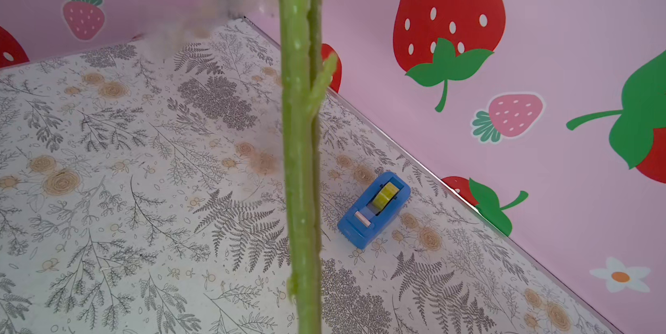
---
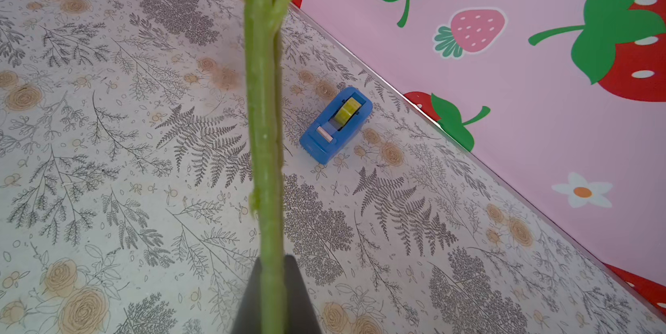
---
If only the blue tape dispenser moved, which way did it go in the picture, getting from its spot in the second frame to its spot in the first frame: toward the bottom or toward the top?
toward the bottom

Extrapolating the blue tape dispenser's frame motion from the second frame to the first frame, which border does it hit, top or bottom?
bottom

